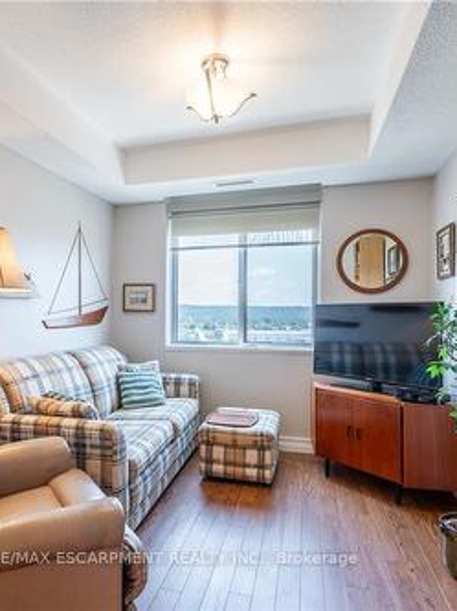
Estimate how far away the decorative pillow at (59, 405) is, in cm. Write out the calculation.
Endpoints: (29, 404), (96, 409)
True size ≈ 36.6 cm
Size in the image = √((96 - 29)² + (409 - 404)²) = 67 px
Focal length ≈ 420 px
Distance = focal length · true size / size in the image = 420 · 36.6 / 67 = 229.4 cm
